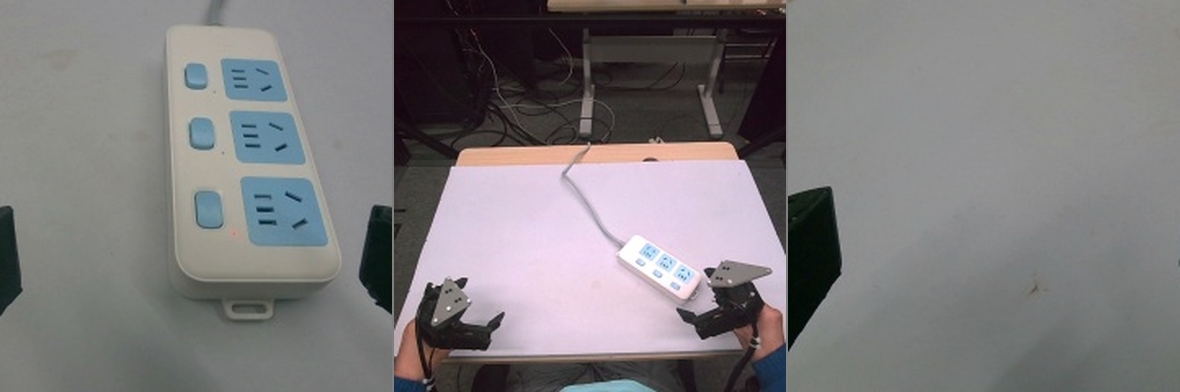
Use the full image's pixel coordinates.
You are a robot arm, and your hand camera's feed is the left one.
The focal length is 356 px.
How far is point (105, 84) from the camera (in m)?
0.23
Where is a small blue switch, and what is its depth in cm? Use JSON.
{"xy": [208, 209], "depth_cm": 15.3}
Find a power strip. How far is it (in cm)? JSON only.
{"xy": [250, 154], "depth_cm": 17.1}
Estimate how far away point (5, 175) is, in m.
0.19
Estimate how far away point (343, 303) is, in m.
0.17
